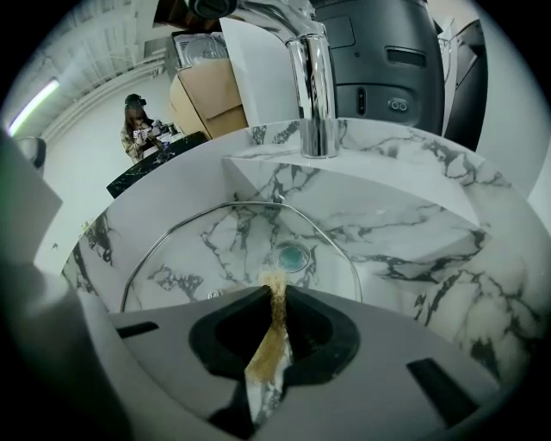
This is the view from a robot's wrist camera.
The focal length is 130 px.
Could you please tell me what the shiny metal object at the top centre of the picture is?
It is a chrome faucet.
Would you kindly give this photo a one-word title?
Sink
Work out how much farther the blue-green drain near 290,254 lies from the camera than pixel 265,288 does. (in cm) Roughly is fine.
11
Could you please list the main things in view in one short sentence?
In view are a marble-patterned sink with a drain, a chrome faucet, a grey gripper, a brown box, a dark grey case-like object and a person in the background.
